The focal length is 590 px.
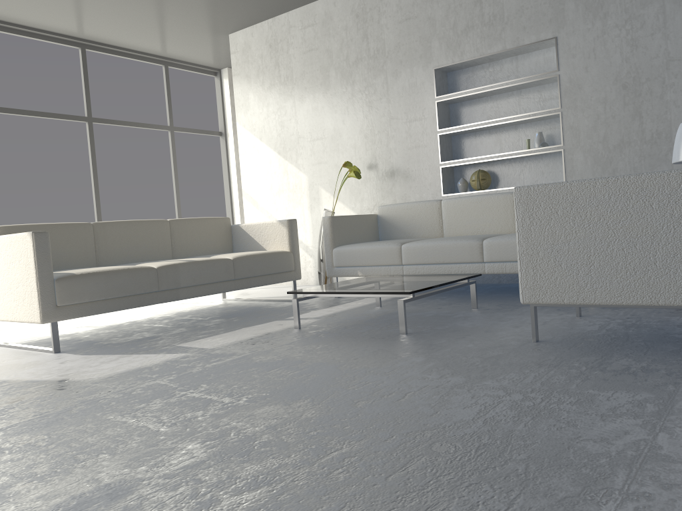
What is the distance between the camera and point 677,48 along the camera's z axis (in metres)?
3.57

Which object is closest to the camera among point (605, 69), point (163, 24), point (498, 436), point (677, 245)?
point (498, 436)

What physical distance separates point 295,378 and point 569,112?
2955mm

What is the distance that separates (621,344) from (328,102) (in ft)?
12.0

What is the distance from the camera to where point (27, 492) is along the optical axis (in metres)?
1.21

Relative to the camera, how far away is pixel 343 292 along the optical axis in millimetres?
2814

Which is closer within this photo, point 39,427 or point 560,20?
point 39,427

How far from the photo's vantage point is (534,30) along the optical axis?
4.07 meters

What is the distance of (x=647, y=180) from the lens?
1.92m

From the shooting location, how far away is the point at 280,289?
5.23 meters

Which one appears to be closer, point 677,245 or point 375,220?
point 677,245

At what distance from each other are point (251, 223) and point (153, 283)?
127 cm

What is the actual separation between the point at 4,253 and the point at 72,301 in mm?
436

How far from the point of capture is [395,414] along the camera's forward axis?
152 cm

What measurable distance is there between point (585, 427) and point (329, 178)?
411 centimetres

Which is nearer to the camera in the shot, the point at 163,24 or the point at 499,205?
the point at 499,205

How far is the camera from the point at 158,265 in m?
3.34

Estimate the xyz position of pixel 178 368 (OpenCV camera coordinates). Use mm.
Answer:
(-628, 437, 2285)

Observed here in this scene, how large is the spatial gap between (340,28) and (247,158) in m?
1.55

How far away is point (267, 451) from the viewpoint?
4.37 feet

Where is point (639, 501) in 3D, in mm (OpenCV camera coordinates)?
(491, 406, 974)

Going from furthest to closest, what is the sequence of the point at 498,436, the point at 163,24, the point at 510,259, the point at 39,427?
the point at 163,24 → the point at 510,259 → the point at 39,427 → the point at 498,436

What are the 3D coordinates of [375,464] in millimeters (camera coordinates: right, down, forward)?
(72, 429, 1208)
